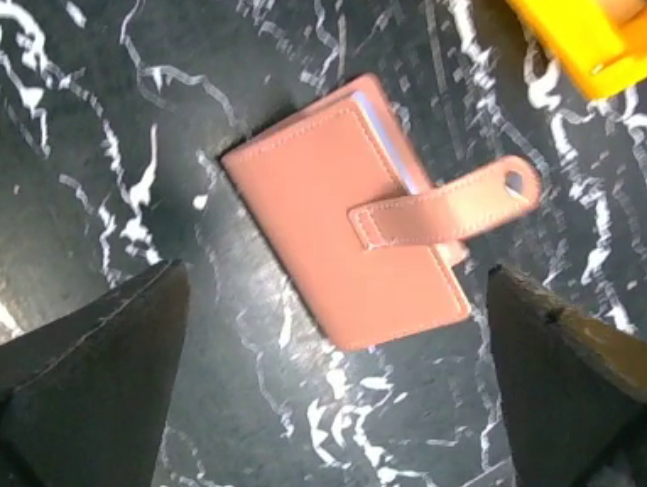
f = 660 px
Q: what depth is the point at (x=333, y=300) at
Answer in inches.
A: It's about 11.5in away.
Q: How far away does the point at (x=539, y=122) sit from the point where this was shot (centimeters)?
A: 34.4cm from the camera.
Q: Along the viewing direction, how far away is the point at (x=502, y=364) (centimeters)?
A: The point at (x=502, y=364) sits about 13.5cm away.
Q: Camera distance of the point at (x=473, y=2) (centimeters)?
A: Around 32.4cm.
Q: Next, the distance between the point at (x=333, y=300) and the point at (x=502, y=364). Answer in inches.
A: It's about 6.3in.
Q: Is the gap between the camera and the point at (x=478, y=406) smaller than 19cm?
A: No
